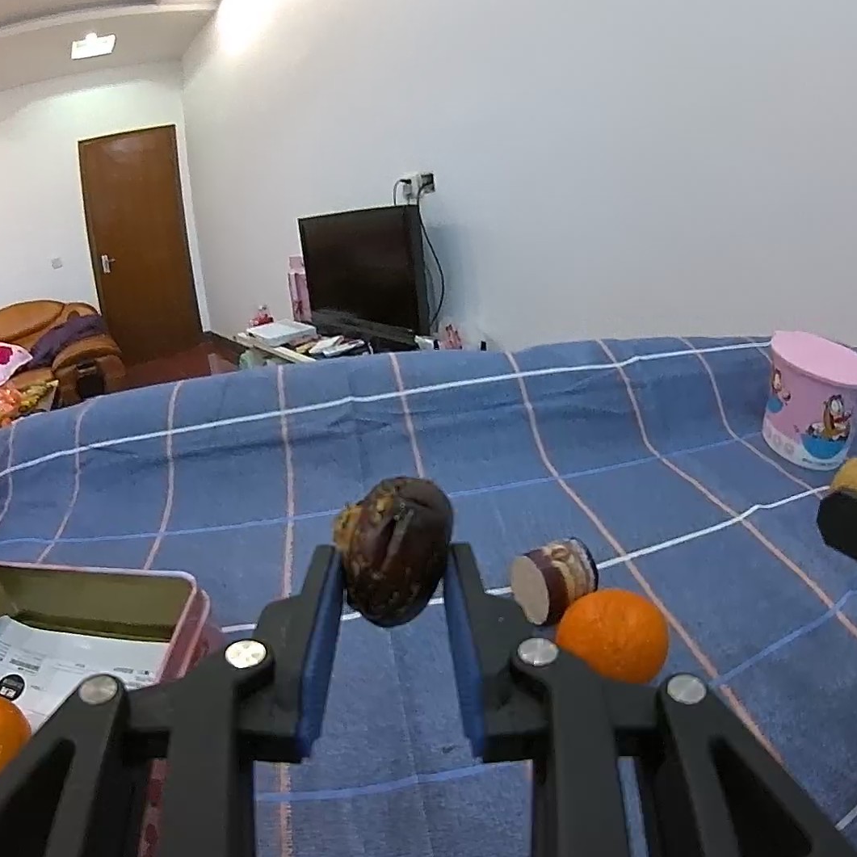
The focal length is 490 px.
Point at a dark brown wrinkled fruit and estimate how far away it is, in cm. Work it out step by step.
Location: (395, 536)
Edge pixels: (383, 481), (413, 617)
Size in the image = sqrt((413 - 383)^2 + (617 - 481)^2) = 139 px
Real size ≈ 3.3 cm
Depth = focal length * real size / size in the image = 490 * 3.3 / 139 = 11.6 cm
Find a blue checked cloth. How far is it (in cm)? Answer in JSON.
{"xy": [632, 448], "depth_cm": 34.3}
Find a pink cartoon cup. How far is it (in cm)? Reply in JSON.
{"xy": [808, 390], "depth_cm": 26.8}
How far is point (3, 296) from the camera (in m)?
2.910
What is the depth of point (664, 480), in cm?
30.1
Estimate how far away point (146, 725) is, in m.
0.062
